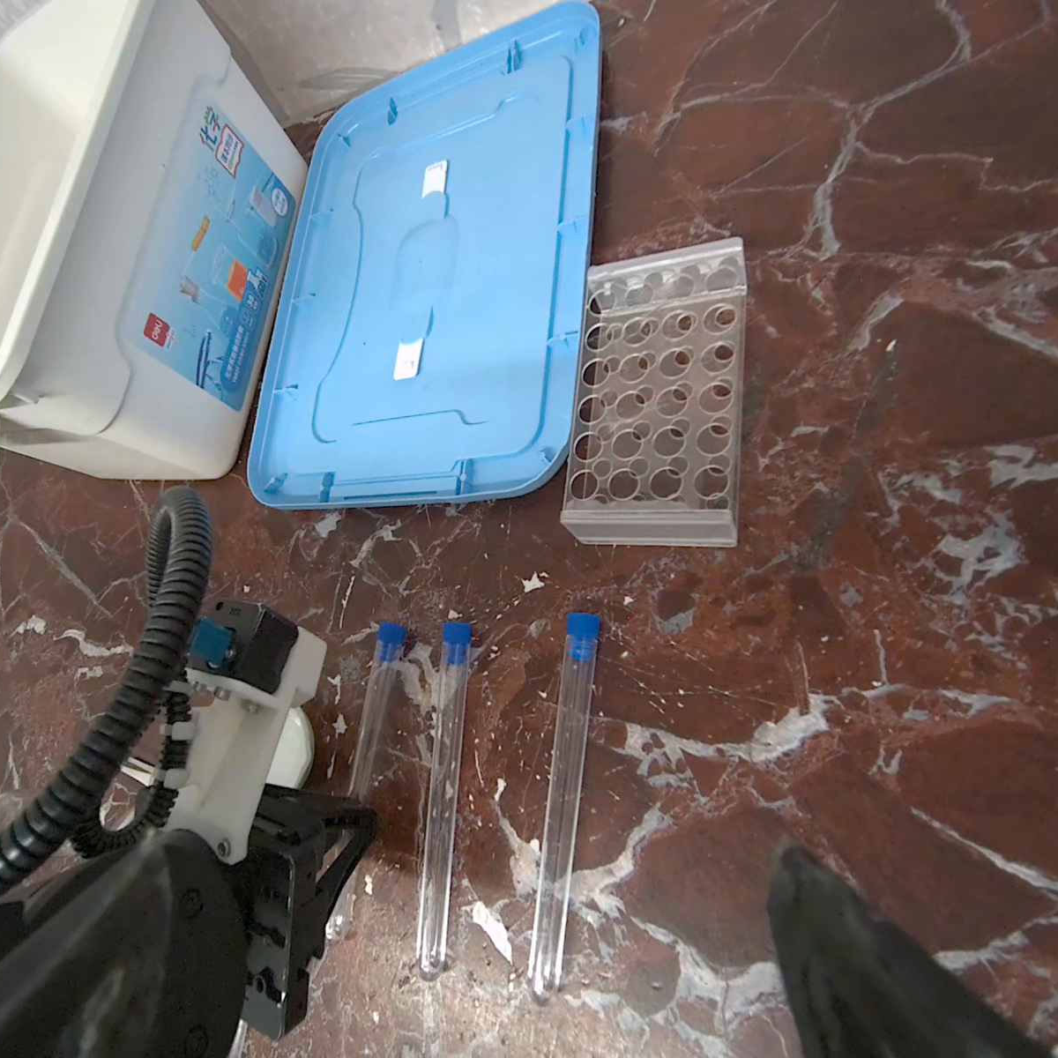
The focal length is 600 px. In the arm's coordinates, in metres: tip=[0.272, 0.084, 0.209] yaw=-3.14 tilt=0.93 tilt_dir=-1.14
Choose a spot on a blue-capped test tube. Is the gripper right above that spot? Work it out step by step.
Blue-capped test tube: at (584, 626)
Where the gripper would land: (677, 803)
Gap right in the image ≈ -0.033 m
Gap up in the image ≈ 0.075 m
Image right, in the arm's axes = (cos(yaw), sin(yaw)) = (cos(-3.14), sin(-3.14)) = (-1.000, -0.002)
Image up, in the arm's axes = (-sin(yaw), cos(yaw)) = (0.002, -1.000)
Move = gap right × image right + gap up × image up = -0.033 × (-1.000, -0.002) + 0.075 × (0.002, -1.000) = (0.033, -0.075) m
New position = tip + move = (0.272, 0.084) + (0.033, -0.075) = (0.305, 0.009) m
Length of the move = √(0.033² + (-0.075)²) = 0.082 m
Lined up (within 0.02 m)? 0.082 ≥ 0.02, so no
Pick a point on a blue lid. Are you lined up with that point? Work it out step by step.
Blue lid: at (420, 368)
Where the gripper would land: (677, 803)
Gap right in the image ≈ -0.132 m
Gap up in the image ≈ 0.247 m
Image right, in the arm's axes = (cos(yaw), sin(yaw)) = (cos(-3.14), sin(-3.14)) = (-1.000, -0.002)
Image up, in the arm's axes = (-sin(yaw), cos(yaw)) = (0.002, -1.000)
Move = gap right × image right + gap up × image up = -0.132 × (-1.000, -0.002) + 0.247 × (0.002, -1.000) = (0.132, -0.247) m
New position = tip + move = (0.272, 0.084) + (0.132, -0.247) = (0.404, -0.163) m
Length of the move = √(0.132² + (-0.247)²) = 0.280 m
Lined up (within 0.02 m)? 0.280 ≥ 0.02, so no
